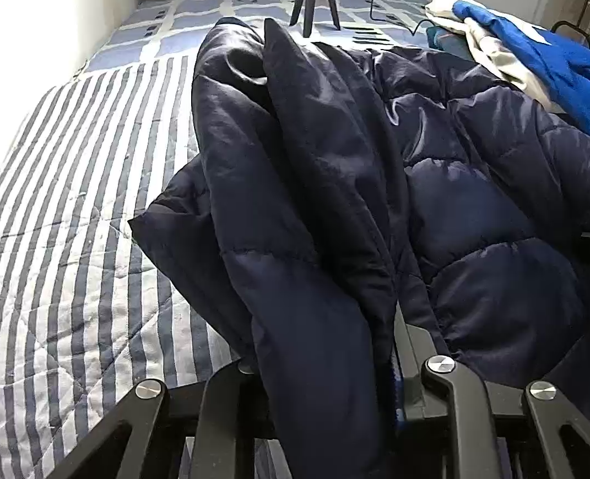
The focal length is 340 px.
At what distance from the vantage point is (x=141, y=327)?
189mm

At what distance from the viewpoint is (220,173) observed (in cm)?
8.4

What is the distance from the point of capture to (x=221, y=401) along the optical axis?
68mm

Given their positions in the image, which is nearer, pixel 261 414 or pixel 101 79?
pixel 261 414

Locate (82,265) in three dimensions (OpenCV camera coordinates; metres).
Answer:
(-0.157, 0.022, 0.212)

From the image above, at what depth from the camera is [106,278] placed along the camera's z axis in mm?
209

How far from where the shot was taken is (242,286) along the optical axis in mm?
78

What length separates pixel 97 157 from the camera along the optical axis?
0.292 meters

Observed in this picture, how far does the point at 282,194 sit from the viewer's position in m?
0.089

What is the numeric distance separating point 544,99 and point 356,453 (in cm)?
41.5

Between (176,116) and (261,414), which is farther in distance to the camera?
(176,116)

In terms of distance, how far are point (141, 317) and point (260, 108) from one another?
15.8cm

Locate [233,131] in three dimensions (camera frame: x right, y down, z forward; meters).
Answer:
(-0.017, -0.029, 0.087)

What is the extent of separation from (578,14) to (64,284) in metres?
2.751

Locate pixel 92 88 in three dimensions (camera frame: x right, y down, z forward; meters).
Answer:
(-0.298, -0.203, 0.382)

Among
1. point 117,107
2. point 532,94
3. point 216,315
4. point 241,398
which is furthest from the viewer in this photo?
point 117,107

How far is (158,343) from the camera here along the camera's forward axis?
0.599 feet

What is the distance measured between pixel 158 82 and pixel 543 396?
47.2cm

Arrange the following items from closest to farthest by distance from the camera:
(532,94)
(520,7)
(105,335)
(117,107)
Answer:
1. (105,335)
2. (532,94)
3. (117,107)
4. (520,7)

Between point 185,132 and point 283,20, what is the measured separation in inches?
17.38

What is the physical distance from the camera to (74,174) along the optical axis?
27.6 cm

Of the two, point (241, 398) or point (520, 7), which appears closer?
point (241, 398)
